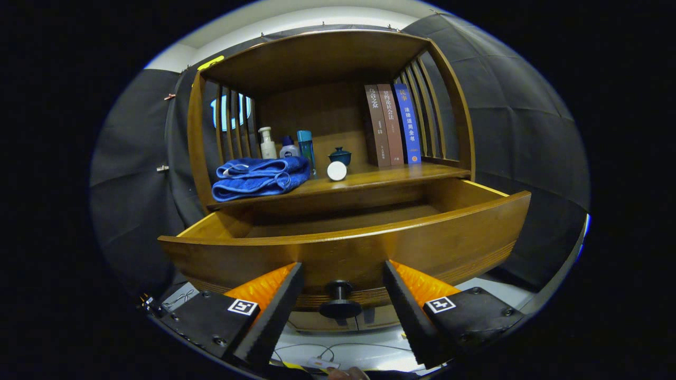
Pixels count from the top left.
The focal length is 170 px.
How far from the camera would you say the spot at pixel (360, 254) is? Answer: About 13.6 cm from the camera.
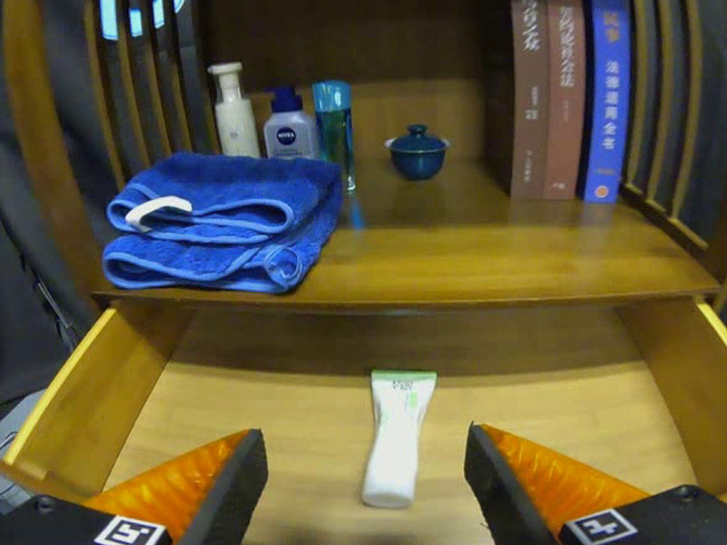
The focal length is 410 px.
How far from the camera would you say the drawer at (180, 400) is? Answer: About 33.9 cm from the camera.
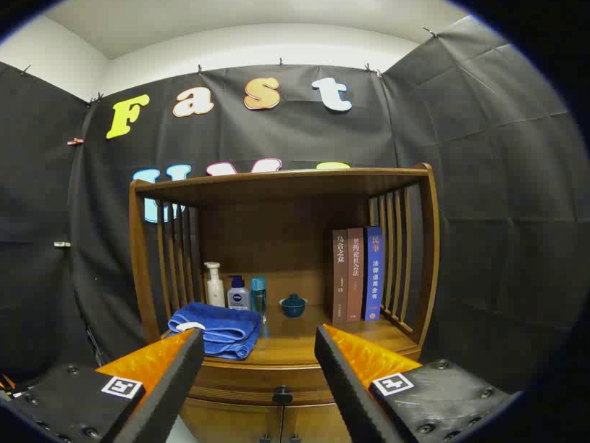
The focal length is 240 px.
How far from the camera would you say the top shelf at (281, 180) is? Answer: About 39.7 cm from the camera.
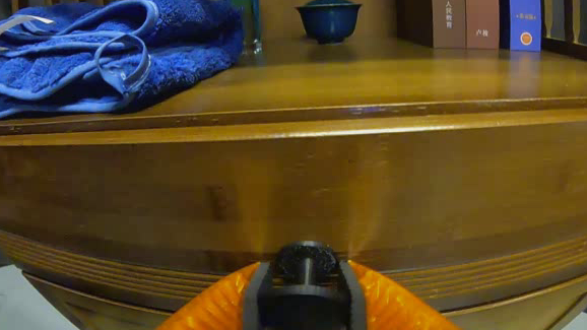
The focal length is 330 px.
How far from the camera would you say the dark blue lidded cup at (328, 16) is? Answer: About 30.6 cm from the camera.
